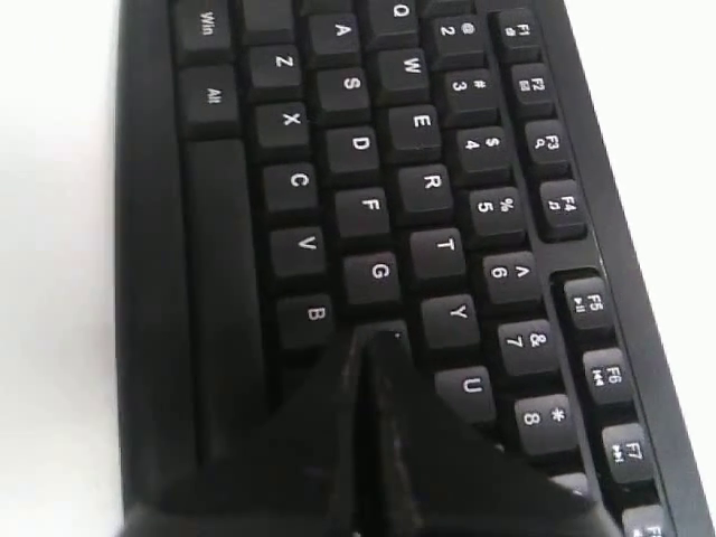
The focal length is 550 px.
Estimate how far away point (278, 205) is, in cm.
15.3
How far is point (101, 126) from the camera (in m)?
0.174
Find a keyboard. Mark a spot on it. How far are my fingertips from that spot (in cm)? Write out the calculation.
Where the fingertips would meet: at (364, 401), depth: about 12.0 cm
Keyboard: at (371, 167), depth: about 15.8 cm
Ahead = object depth - fingertip depth = 15.8 - 12.0 = 3.8 cm
Right of the fingertips: about 0.3 cm
Down from the fingertips: about -5.6 cm
Straight-line distance = sqrt(ahead^2 + right^2 + down^2) = sqrt(3.8^2 + 0.3^2 + (-5.6)^2) = 6.8 cm
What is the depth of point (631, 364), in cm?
14.9
